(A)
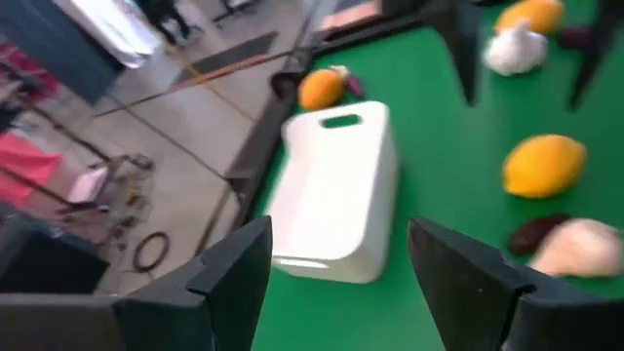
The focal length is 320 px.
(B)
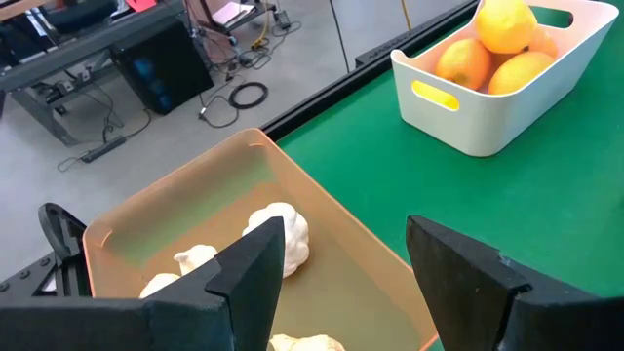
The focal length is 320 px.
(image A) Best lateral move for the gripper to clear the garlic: left.
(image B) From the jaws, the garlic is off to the left as seen in the photo.
